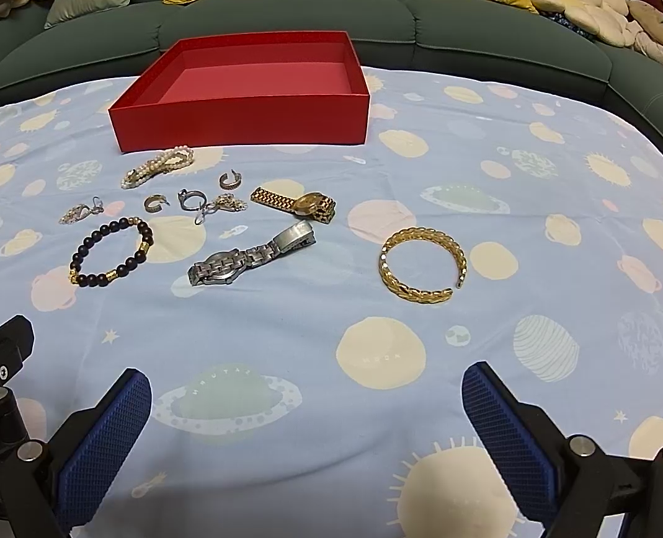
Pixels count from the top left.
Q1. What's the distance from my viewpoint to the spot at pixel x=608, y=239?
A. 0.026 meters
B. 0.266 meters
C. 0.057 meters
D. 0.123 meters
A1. B

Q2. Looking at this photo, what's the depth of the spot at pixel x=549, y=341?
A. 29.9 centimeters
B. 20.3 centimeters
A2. B

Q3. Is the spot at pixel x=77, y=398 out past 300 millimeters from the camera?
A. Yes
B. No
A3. B

